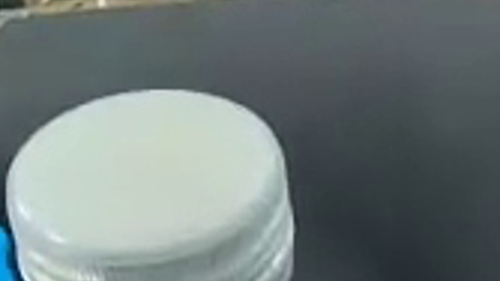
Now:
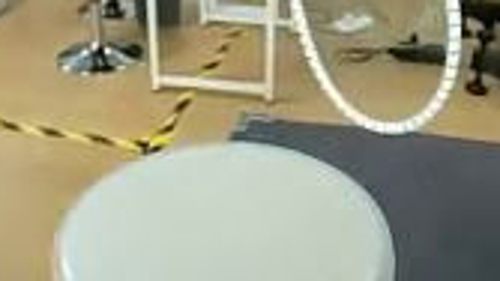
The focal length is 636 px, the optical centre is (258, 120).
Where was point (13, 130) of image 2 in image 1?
out of view
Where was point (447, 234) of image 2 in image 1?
[167, 68]
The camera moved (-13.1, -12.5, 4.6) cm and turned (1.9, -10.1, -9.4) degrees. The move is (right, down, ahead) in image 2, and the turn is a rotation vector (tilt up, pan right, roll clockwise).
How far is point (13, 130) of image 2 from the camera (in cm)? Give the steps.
Same point in image 1: out of view, so can't triangulate
Depth ~ 203.6 cm
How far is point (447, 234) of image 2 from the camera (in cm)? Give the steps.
Same point in image 1: (167, 68)
Lens distortion: too large to triangulate
Depth ~ 49.9 cm
